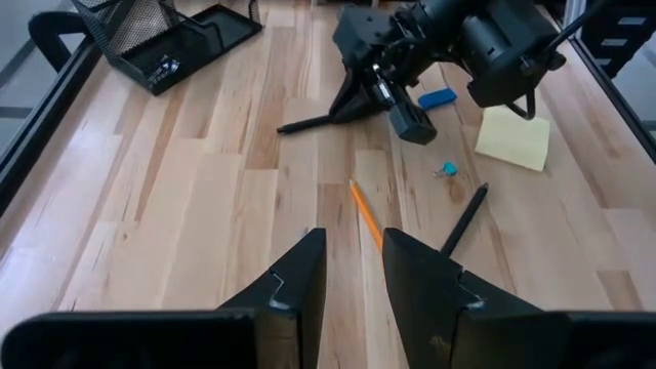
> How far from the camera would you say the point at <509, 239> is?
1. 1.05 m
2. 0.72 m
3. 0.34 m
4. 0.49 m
3
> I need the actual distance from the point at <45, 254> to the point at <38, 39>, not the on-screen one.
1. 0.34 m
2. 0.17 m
1
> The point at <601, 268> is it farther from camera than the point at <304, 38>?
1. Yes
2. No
2
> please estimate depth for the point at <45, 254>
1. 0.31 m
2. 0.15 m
1
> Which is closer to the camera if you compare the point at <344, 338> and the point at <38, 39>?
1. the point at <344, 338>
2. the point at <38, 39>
1
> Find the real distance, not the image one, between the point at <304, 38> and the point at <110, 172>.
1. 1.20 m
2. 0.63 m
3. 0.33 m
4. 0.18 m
3
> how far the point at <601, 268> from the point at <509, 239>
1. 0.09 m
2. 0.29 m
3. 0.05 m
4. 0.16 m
1
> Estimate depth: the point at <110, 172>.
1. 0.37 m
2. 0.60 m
1
